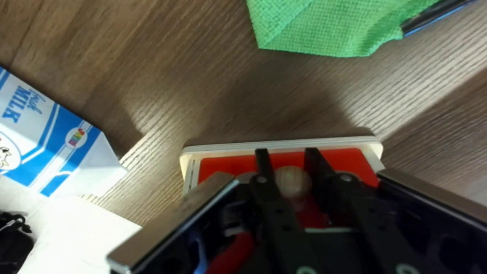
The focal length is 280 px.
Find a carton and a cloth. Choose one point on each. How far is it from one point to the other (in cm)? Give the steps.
Carton: pixel (57, 141), depth ~ 17.0 cm
Cloth: pixel (327, 34), depth ~ 16.2 cm
Gap in the image plane ~ 17.4 cm
Depth gap = 17.0 - 16.2 = 0.8 cm
Total distance = sqrt(gap in the image plane**2 + depth gap**2) = sqrt(17.4**2 + 0.8**2) = 17.4 cm
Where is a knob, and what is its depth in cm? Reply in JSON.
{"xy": [292, 182], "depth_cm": 15.2}
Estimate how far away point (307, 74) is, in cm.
18.2
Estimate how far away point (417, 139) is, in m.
0.209
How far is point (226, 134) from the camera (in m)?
0.209
